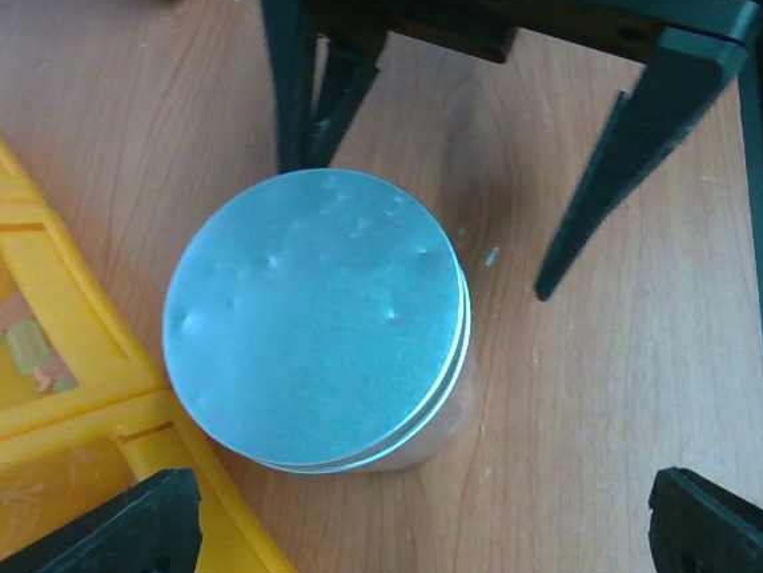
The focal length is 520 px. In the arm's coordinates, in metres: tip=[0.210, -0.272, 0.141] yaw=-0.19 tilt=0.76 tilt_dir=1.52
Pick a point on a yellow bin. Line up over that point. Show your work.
Yellow bin: at (75, 445)
Where the gripper would land: (465, 494)
Offset right in the image ≈ -0.132 m
Offset up in the image ≈ 0.016 m
Image right, in the arm's axes = (cos(yaw), sin(yaw)) = (cos(-0.19), sin(-0.19)) = (0.982, -0.189)
Image up, in the arm's axes = (-sin(yaw), cos(yaw)) = (0.189, 0.982)
Move = offset right · image right + offset up · image up = -0.132 · (0.982, -0.189) + 0.016 · (0.189, 0.982) = (-0.127, 0.041) m
Target = tip + move = (0.210, -0.272) + (-0.127, 0.041) = (0.083, -0.231) m
Length of the move = √((-0.127)² + 0.041²) = 0.133 m
Already lined up (within 0.02 m)? 0.133 ≥ 0.02, so no
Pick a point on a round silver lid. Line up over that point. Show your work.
Round silver lid: at (312, 316)
Where the gripper would land: (465, 494)
Offset right in the image ≈ -0.033 m
Offset up in the image ≈ 0.047 m
Image right, in the arm's axes = (cos(yaw), sin(yaw)) = (cos(-0.19), sin(-0.19)) = (0.982, -0.189)
Image up, in the arm's axes = (-sin(yaw), cos(yaw)) = (0.189, 0.982)
Move = offset right · image right + offset up · image up = -0.033 · (0.982, -0.189) + 0.047 · (0.189, 0.982) = (-0.024, 0.052) m
Target = tip + move = (0.210, -0.272) + (-0.024, 0.052) = (0.186, -0.220) m
Length of the move = √((-0.024)² + 0.052²) = 0.057 m
Already lined up (within 0.02 m)? 0.057 ≥ 0.02, so no
